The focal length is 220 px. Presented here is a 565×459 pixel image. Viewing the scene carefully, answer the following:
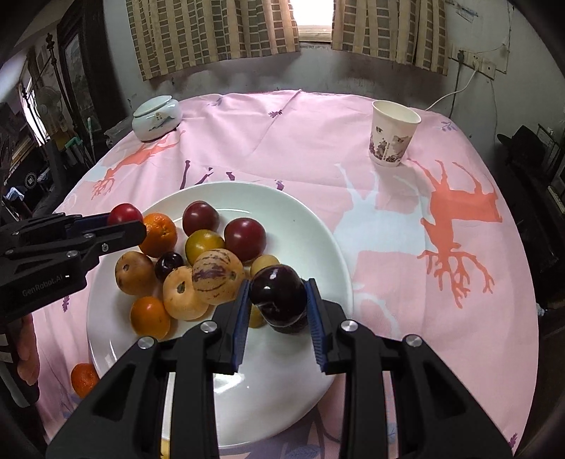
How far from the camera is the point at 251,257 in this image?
0.19m

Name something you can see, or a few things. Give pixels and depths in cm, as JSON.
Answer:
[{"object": "dark purple plum", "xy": [278, 296], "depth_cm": 10.5}]

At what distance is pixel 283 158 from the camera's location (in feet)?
1.02

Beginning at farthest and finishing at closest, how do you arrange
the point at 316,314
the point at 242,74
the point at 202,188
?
the point at 242,74
the point at 202,188
the point at 316,314

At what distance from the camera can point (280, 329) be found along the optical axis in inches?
6.19

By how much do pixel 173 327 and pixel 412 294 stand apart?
0.718 feet

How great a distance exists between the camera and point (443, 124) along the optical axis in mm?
350

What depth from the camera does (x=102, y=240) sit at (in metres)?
0.10

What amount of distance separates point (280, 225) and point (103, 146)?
1.73 m

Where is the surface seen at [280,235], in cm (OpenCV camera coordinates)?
(0.0, 0.4, 21.0)

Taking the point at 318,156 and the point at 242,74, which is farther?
the point at 242,74

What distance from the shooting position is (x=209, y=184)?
23.6 centimetres

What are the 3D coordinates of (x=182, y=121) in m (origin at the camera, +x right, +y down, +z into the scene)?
(-0.249, -0.279, 0.468)

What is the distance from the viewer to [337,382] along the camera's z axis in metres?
0.13

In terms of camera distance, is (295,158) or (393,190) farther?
(295,158)

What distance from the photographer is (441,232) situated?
0.638ft

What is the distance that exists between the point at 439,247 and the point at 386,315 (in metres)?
0.10

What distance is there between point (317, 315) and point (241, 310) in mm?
34
